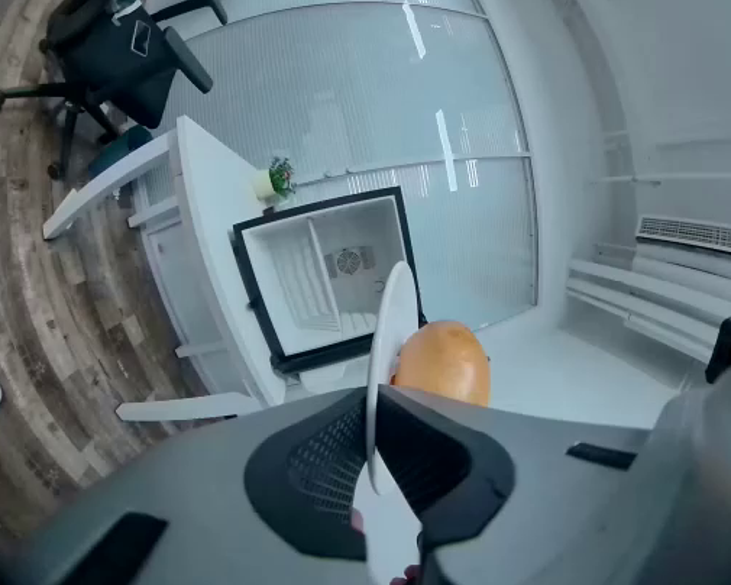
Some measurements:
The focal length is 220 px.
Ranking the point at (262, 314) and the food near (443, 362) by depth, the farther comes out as the point at (262, 314).
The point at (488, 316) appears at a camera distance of 128 cm.
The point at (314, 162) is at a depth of 89 cm.
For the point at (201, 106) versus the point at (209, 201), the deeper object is the point at (201, 106).
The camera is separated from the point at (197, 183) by 38 cm.
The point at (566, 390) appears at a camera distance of 90 cm.
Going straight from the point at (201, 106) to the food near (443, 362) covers 140 cm.
